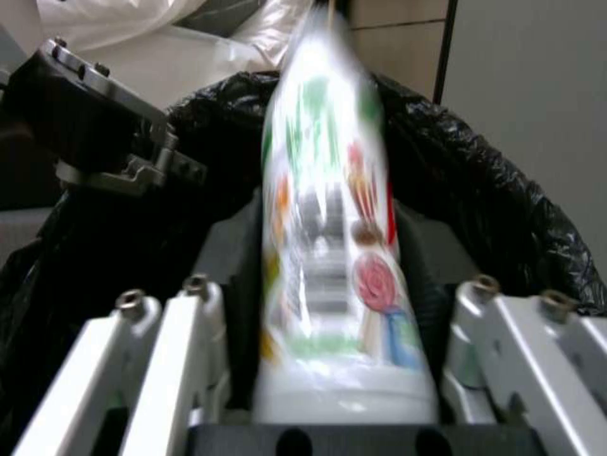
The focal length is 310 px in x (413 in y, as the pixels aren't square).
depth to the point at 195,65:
78.3 cm
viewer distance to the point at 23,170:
62.2 cm
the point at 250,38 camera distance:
92.8 cm
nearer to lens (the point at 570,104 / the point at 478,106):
The point at 570,104
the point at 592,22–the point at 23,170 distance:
114.9 cm
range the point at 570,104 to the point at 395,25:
47.5 cm
